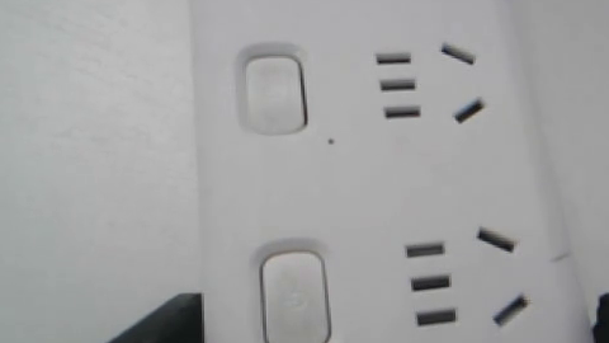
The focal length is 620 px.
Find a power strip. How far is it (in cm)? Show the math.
Position in the image: (399, 339)
Opposite edges: (202, 211), (554, 196)
Apparent size = √((554 - 202)² + (211 - 196)²) = 352 px
True size ≈ 6.7 cm
Distance from the camera = focal length · true size / apparent size = 620 · 6.7 / 352 = 11.8 cm
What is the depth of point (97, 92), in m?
0.147
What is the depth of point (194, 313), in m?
0.113
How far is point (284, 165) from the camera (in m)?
0.117
